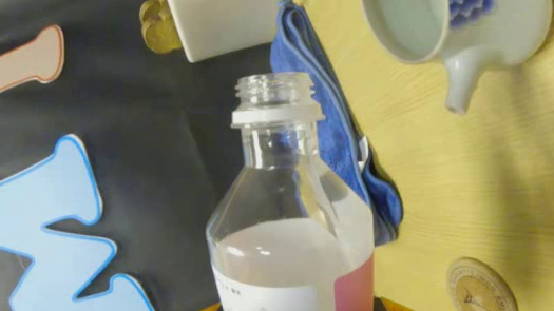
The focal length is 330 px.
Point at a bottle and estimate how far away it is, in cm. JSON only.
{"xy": [288, 228], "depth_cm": 9.3}
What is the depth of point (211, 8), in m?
0.382
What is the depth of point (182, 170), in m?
0.486
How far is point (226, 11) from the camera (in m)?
0.397
